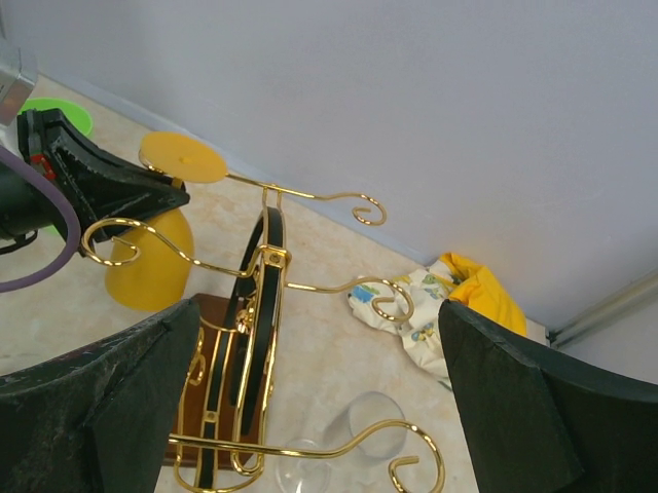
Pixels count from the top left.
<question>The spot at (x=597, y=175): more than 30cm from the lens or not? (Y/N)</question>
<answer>Y</answer>
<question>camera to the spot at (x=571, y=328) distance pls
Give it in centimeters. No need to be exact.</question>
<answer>77cm</answer>
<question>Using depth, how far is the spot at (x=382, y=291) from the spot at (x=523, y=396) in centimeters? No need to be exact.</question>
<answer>57cm</answer>
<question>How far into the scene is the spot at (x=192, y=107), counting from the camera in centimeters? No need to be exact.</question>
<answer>71cm</answer>
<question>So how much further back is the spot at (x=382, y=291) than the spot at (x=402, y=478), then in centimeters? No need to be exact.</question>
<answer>14cm</answer>
